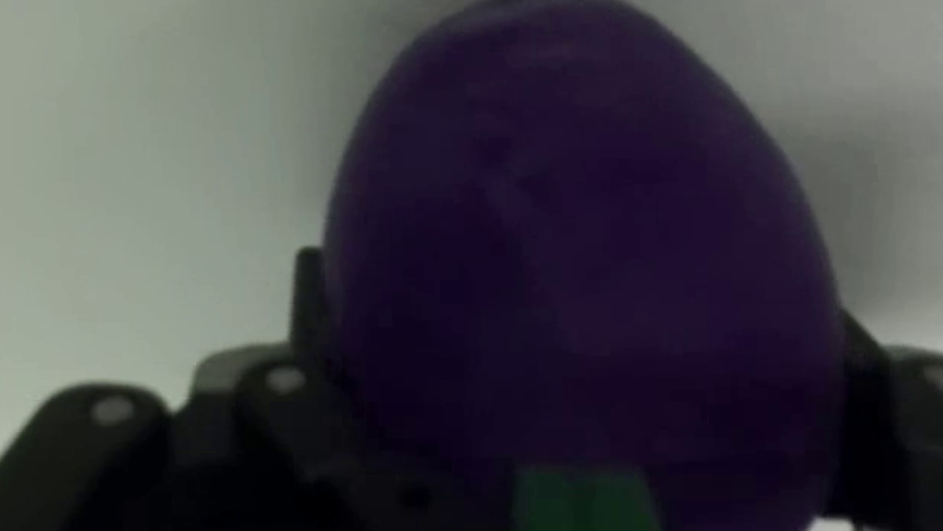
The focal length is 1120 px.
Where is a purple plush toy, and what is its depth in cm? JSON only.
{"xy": [578, 230], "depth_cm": 12.9}
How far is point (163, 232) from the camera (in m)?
0.193
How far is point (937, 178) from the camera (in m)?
0.161
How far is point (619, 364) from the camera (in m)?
0.126
